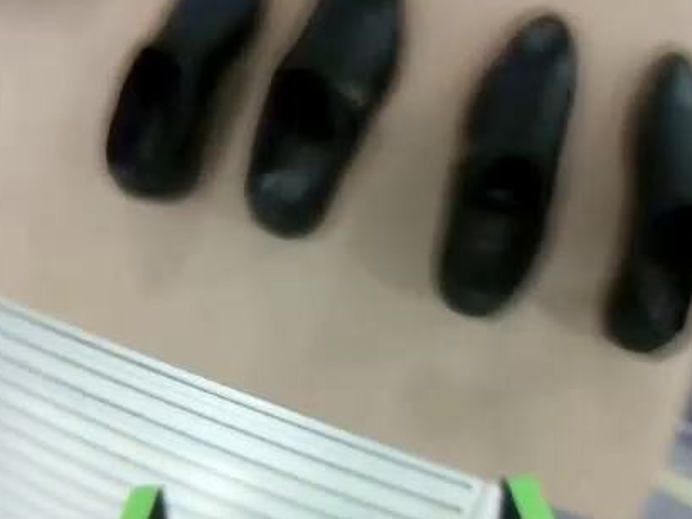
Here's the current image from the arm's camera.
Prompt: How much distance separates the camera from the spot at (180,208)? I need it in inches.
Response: ~21.3 inches

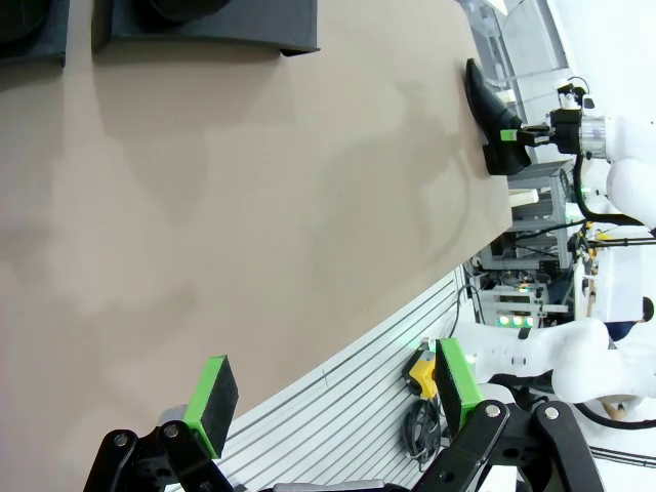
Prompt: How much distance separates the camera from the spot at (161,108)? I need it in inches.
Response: ~11.9 inches

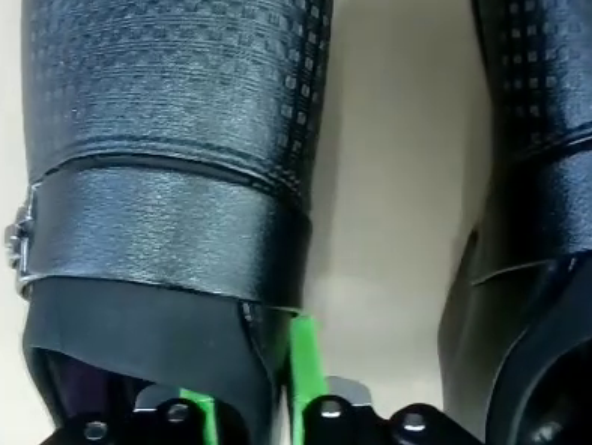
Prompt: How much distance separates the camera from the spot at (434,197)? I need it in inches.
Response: ~7.5 inches

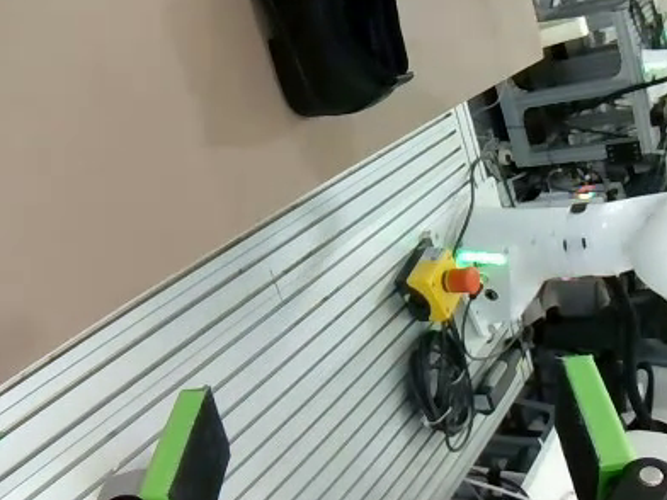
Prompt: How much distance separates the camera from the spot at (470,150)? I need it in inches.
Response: ~40.5 inches

